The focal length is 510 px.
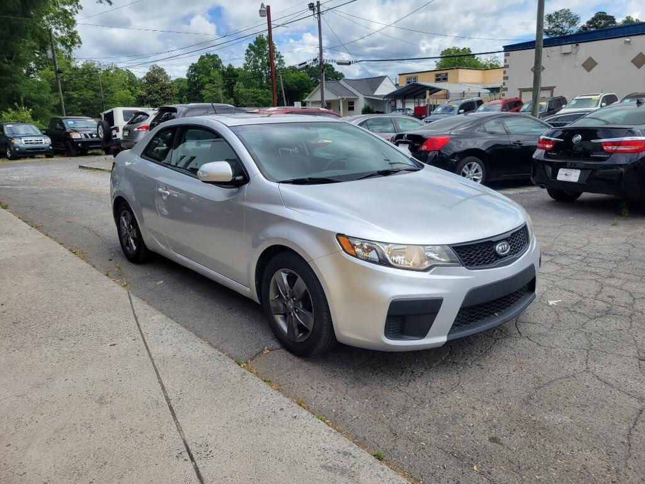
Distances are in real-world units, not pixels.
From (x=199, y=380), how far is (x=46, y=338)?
52.3 inches

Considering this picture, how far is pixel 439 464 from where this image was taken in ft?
7.43

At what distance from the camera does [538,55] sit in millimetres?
16734

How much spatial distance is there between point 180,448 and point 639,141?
238 inches

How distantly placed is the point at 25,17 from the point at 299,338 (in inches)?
889

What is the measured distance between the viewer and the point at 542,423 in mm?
2520

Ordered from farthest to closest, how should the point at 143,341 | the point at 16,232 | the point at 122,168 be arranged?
the point at 16,232 → the point at 122,168 → the point at 143,341

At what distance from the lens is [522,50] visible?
32031 mm

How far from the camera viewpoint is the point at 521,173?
8766 millimetres

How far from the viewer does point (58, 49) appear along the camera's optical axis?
118 ft

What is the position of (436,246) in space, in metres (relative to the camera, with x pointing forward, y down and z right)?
(2.76, 0.03, 0.62)

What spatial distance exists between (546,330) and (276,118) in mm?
2638

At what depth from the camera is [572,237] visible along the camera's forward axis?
571 centimetres

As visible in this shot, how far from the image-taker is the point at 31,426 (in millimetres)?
2492

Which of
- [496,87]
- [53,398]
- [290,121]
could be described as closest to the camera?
[53,398]

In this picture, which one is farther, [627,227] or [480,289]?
[627,227]

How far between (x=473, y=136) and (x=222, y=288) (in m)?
5.60

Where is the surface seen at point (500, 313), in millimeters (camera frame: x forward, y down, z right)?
(3059, 431, 1073)

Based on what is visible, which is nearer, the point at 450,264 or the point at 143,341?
the point at 450,264

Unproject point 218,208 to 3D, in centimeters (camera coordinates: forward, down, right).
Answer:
(370, -25, -76)

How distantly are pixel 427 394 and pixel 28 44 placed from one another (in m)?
35.0

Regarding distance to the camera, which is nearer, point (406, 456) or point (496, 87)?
point (406, 456)

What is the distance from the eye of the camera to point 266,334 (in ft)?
11.8
